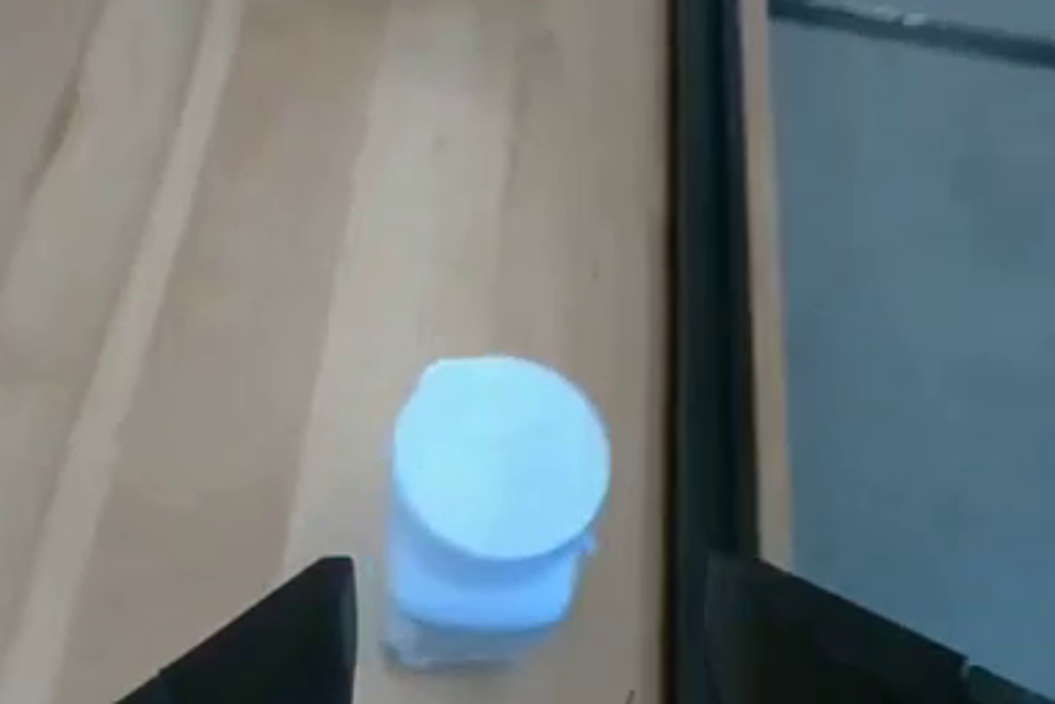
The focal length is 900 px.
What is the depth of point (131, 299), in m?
0.257
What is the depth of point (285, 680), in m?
0.075
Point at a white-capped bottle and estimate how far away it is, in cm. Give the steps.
Pixel: (495, 514)
Edges: (390, 512), (600, 512)
Span in the image = 600 - 390 = 210 px
Actual span ~ 3.8 cm
Depth = focal length * actual span / span in the image = 900 * 3.8 / 210 = 16.3 cm
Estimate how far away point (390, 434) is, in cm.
25.0
